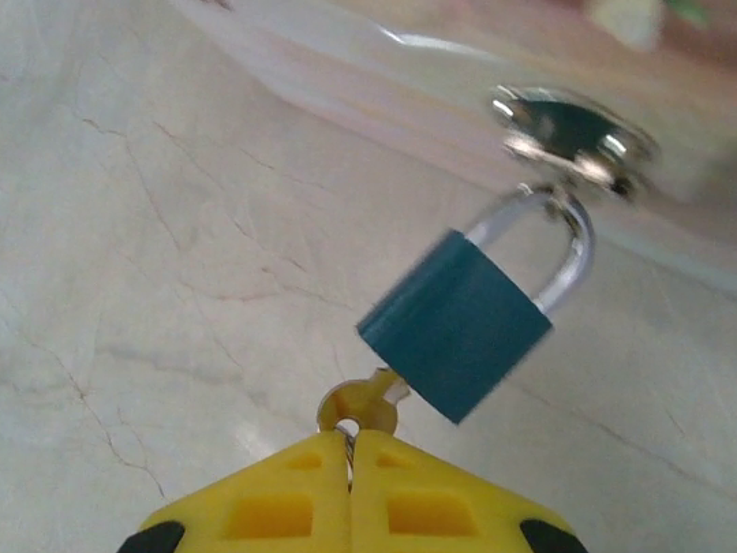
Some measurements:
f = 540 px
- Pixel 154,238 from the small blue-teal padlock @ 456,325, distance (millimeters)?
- 148 mm.
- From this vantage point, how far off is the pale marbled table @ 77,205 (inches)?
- 8.4 in.
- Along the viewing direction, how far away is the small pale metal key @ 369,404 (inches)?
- 4.0 in.
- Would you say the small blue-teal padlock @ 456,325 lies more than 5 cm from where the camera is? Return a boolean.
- True
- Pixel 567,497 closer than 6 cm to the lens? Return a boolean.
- False
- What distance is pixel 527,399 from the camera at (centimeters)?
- 14.2 cm.
